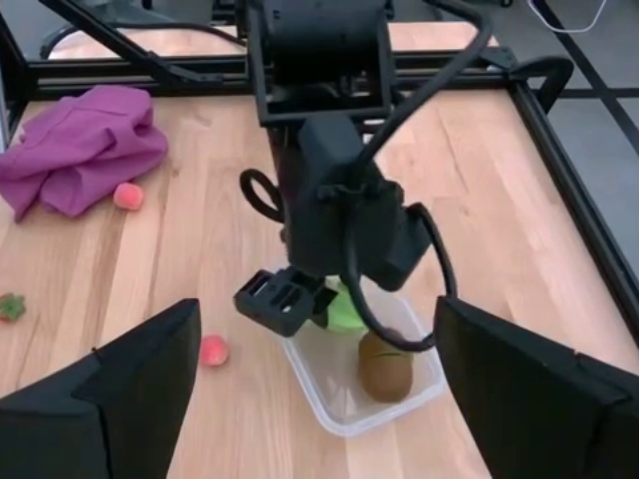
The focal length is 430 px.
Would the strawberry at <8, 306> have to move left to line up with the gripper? No.
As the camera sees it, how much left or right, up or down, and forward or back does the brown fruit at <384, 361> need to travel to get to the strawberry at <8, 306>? 36.6 centimetres left, 3.7 centimetres up and 6.4 centimetres forward.
